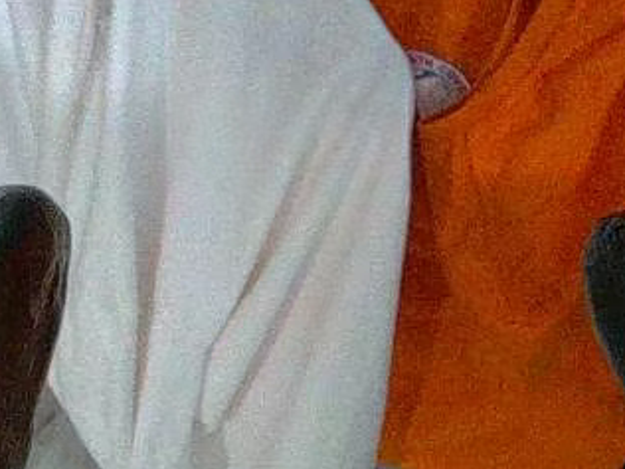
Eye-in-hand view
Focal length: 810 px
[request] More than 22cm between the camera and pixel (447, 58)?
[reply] Yes
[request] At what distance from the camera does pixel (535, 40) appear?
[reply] Somewhere near 39.9cm.
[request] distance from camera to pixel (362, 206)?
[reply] I'd say 38.5cm.
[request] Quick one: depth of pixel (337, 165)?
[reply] Around 37.7cm.
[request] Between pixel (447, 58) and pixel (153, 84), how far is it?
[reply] Just about 17.0cm.
